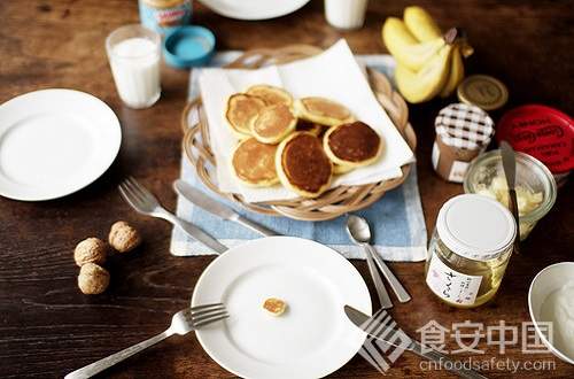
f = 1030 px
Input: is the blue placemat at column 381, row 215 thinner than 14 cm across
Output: No.
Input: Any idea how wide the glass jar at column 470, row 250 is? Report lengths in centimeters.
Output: I'd say 8.6 cm.
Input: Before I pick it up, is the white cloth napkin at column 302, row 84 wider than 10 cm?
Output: Yes.
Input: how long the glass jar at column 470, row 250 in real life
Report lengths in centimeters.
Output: It measures roughly 12.3 cm.
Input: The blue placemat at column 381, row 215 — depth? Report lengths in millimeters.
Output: It's 1260 mm away.
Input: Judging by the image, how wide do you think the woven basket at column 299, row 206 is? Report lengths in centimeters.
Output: 28.6 cm or so.
